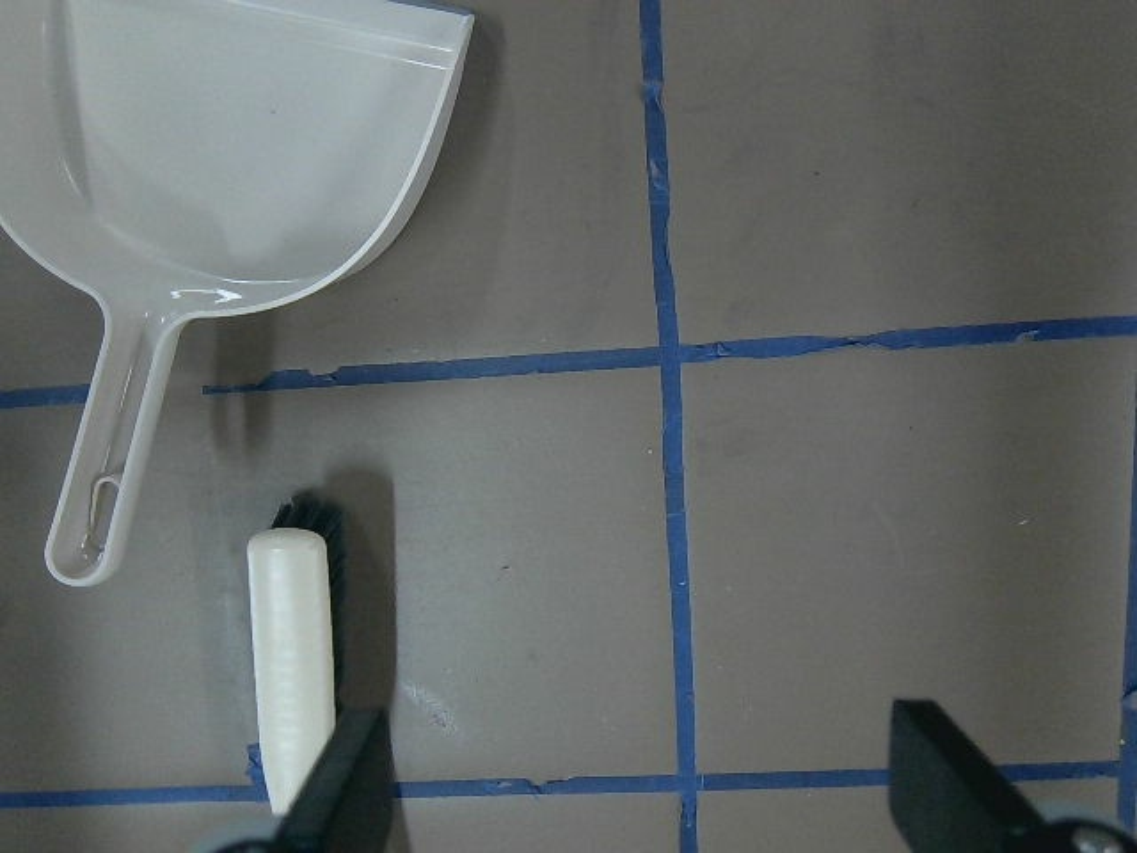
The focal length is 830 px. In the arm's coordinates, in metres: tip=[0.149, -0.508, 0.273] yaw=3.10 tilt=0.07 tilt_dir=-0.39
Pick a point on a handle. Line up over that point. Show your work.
Handle: at (84, 550)
Where the gripper would land: (630, 488)
Offset right in the image ≈ -0.247 m
Offset up in the image ≈ -0.011 m
Image right, in the arm's axes = (cos(yaw), sin(yaw)) = (cos(3.10), sin(3.10)) = (-0.999, 0.042)
Image up, in the arm's axes = (-sin(yaw), cos(yaw)) = (-0.042, -0.999)
Move = offset right × image right + offset up × image up = -0.247 × (-0.999, 0.042) + (-0.011) × (-0.042, -0.999) = (0.247, 0.001) m
Target = tip + move = (0.149, -0.508) + (0.247, 0.001) = (0.396, -0.507) m
Length of the move = √(0.247² + 0.001²) = 0.247 m
Lined up before moving (within 0.02 m)? 0.247 ≥ 0.02, so no
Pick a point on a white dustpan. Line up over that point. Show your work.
White dustpan: at (210, 159)
Where the gripper would land: (630, 488)
Offset right in the image ≈ -0.212 m
Offset up in the image ≈ 0.175 m
Image right, in the arm's axes = (cos(yaw), sin(yaw)) = (cos(3.10), sin(3.10)) = (-0.999, 0.042)
Image up, in the arm's axes = (-sin(yaw), cos(yaw)) = (-0.042, -0.999)
Move = offset right × image right + offset up × image up = -0.212 × (-0.999, 0.042) + 0.175 × (-0.042, -0.999) = (0.204, -0.184) m
Target = tip + move = (0.149, -0.508) + (0.204, -0.184) = (0.353, -0.692) m
Length of the move = √(0.204² + (-0.184)²) = 0.275 m
Lined up before moving (within 0.02 m)? 0.275 ≥ 0.02, so no
